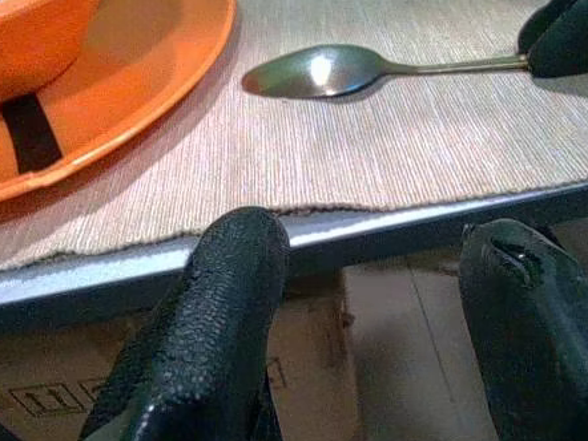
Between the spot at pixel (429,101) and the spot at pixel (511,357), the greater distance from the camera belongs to the spot at pixel (429,101).
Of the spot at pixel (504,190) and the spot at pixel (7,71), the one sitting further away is the spot at pixel (7,71).
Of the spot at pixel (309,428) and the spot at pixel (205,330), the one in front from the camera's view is the spot at pixel (205,330).
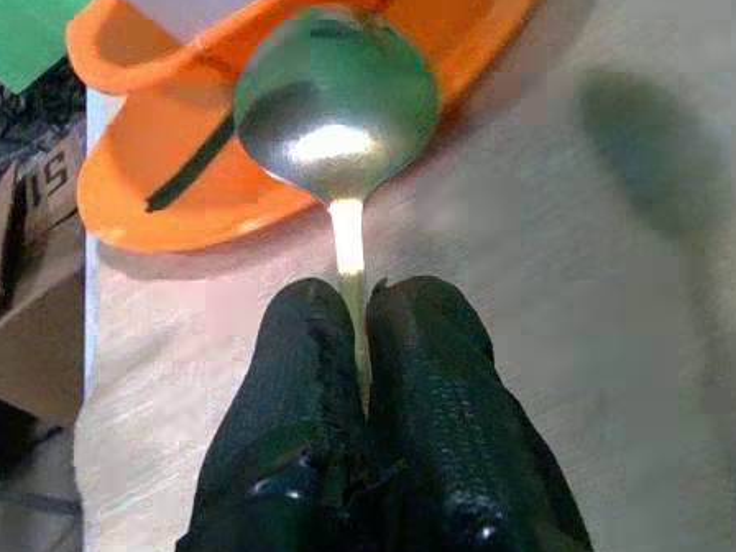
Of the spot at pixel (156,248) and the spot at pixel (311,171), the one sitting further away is the spot at pixel (156,248).
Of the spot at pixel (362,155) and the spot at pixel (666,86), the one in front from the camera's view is the spot at pixel (362,155).
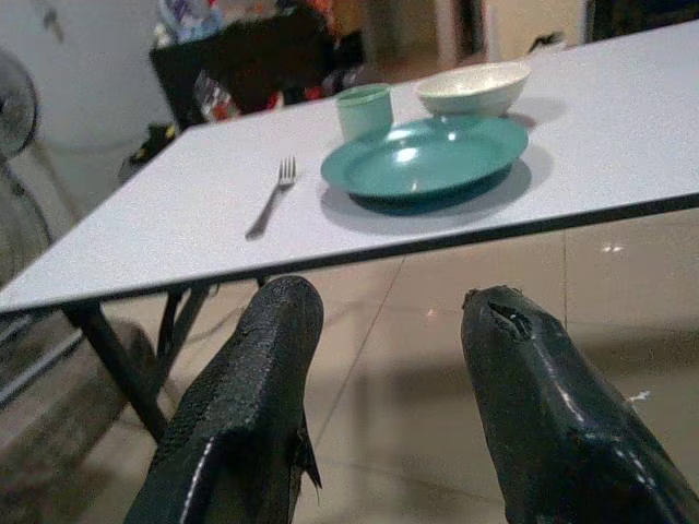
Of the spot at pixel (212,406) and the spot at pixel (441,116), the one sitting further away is the spot at pixel (441,116).
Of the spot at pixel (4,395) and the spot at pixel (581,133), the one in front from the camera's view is the spot at pixel (581,133).
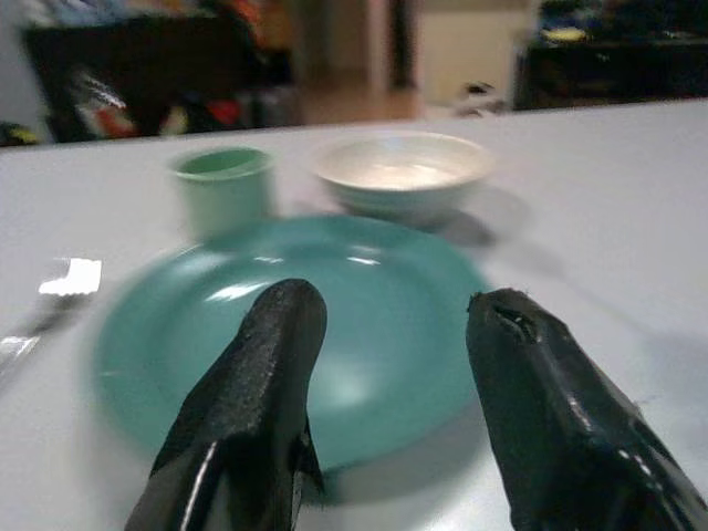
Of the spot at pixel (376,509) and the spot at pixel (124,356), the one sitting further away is the spot at pixel (124,356).
